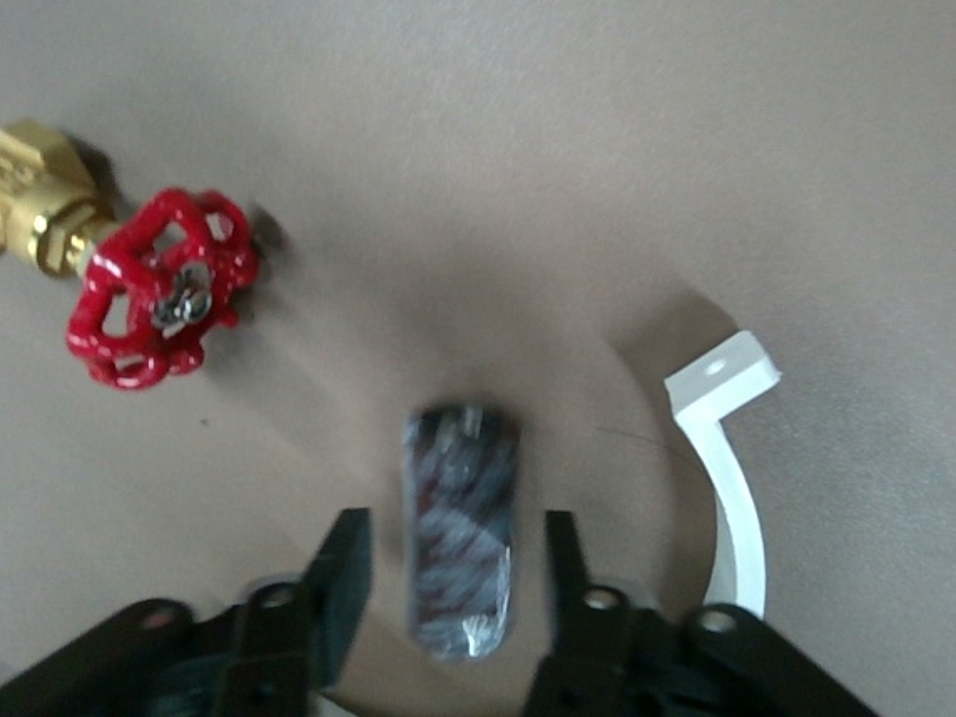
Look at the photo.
The up/down offset of the capacitor from the tool axis, in the gripper's own frame, is 9 mm up.
For a straight-on approach to the red-wheeled brass valve, shift the end effector 62 mm left and 72 mm up.
